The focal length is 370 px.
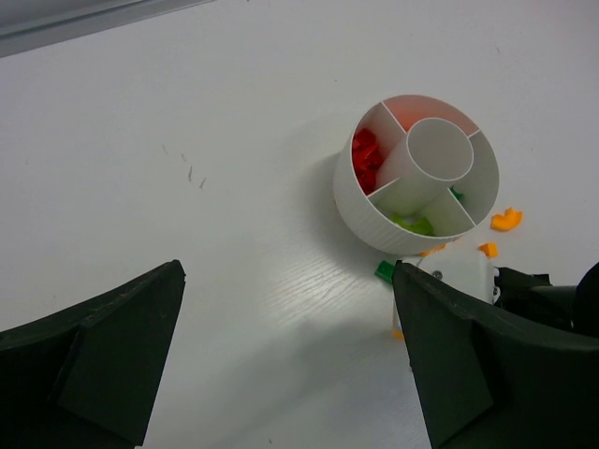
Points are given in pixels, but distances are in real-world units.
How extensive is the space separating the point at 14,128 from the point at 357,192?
1.178 feet

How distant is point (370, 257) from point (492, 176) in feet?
0.478

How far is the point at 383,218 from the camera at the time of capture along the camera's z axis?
318mm

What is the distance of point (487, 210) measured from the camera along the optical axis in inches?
13.32

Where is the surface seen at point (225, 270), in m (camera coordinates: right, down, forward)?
(-0.078, 0.046, 0.368)

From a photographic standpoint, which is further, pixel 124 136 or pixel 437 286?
pixel 124 136

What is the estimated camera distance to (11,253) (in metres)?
0.341

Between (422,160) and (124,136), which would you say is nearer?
(422,160)

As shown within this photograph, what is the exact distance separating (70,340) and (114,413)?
3.1 centimetres

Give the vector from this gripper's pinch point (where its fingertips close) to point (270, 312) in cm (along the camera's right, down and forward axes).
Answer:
(-2.6, 6.8, 21.3)

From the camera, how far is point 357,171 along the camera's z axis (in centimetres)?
37.1

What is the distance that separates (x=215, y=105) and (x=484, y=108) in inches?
13.86

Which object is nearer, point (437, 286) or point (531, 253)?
point (437, 286)

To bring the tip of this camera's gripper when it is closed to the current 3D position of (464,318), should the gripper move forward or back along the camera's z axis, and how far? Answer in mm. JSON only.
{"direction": "back", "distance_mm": 64}

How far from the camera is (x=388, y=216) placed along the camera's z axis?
0.380 meters

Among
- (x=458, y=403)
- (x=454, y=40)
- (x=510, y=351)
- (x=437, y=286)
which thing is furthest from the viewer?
(x=454, y=40)

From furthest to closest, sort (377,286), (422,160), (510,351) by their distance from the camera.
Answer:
(377,286) > (422,160) > (510,351)

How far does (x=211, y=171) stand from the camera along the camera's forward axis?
398 mm

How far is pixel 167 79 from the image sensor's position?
0.424 meters

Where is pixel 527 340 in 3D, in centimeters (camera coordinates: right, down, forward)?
(4.1, 2.1, 6.6)

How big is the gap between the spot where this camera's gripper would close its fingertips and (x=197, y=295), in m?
0.234

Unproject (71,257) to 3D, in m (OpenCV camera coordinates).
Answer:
(-0.222, 0.031, 0.348)

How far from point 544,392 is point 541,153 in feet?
1.716

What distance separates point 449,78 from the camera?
1.628ft

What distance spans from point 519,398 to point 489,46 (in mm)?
595

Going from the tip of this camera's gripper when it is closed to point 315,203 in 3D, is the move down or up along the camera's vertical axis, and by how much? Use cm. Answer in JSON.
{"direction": "up", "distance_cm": 4.2}

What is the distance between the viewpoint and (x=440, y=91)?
1.595ft
